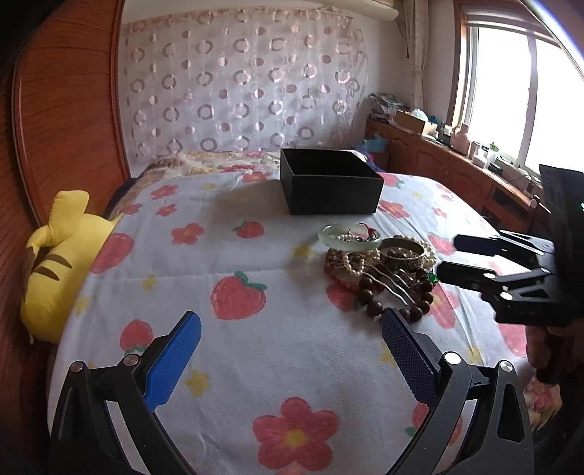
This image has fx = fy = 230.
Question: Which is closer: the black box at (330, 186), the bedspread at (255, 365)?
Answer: the bedspread

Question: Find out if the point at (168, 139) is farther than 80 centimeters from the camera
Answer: yes

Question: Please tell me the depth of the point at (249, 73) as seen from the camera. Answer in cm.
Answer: 150 centimeters

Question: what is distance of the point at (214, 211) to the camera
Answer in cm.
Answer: 30 centimeters

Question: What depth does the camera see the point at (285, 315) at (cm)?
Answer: 18 centimeters

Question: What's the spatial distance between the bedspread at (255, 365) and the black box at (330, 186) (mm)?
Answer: 219 millimeters

